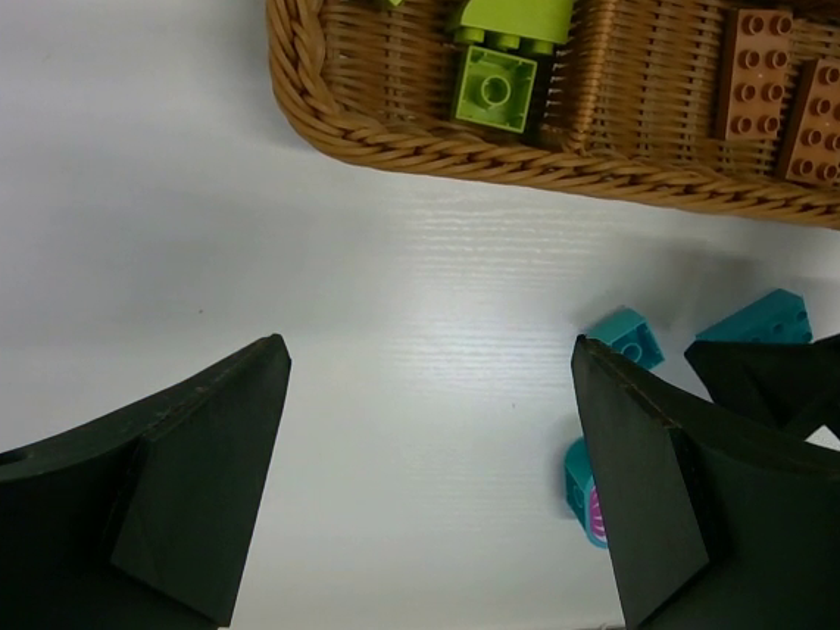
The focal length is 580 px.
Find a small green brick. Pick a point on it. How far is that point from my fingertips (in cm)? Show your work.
Where the fingertips would meet: pixel (428, 349), depth: about 14.9 cm
Small green brick: pixel (496, 81), depth: about 25.8 cm
Ahead = object depth - fingertip depth = 25.8 - 14.9 = 10.9 cm
Right of the fingertips: about 2.6 cm
Down from the fingertips: about -10.6 cm
Distance = sqrt(ahead^2 + right^2 + down^2) = sqrt(10.9^2 + 2.6^2 + (-10.6)^2) = 15.4 cm
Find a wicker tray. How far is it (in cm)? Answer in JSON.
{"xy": [362, 74], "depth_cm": 26.3}
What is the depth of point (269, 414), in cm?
13.7
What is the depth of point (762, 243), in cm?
34.5
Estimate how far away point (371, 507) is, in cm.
34.0
